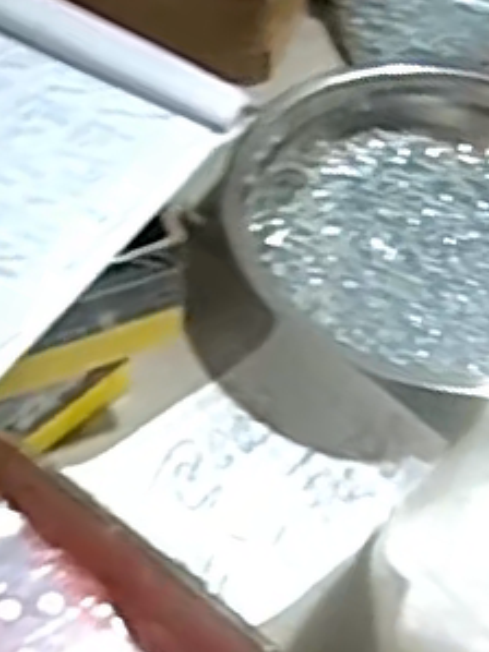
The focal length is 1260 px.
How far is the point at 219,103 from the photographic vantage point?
2.010ft

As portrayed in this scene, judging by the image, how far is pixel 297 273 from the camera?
2.383 ft

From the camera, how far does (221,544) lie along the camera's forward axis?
25.51 inches

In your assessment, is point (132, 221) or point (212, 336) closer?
point (132, 221)

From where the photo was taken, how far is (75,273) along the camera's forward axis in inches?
21.13

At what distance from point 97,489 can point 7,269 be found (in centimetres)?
16.1

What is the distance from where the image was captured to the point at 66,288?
53.2 cm

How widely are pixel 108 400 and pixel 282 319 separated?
10.6cm

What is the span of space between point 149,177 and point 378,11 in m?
0.357

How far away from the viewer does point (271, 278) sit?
71.2cm

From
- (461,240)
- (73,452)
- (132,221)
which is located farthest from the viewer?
(461,240)

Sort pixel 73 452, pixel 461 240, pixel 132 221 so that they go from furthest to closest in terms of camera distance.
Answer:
pixel 461 240 > pixel 73 452 > pixel 132 221

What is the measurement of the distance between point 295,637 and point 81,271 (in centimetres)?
21.8

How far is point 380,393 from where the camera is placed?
26.94 inches

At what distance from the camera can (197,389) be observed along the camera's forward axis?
0.705 meters

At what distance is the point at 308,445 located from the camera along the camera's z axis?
2.255ft

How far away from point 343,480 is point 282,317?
9.7cm

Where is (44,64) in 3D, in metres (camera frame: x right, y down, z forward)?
(-0.100, -0.131, 0.622)

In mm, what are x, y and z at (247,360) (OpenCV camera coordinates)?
(2, 19, 706)

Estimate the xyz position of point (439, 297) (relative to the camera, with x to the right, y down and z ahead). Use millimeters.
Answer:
(114, -17, 736)

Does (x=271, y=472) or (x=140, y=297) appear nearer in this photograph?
(x=140, y=297)

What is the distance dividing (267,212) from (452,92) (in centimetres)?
13.1
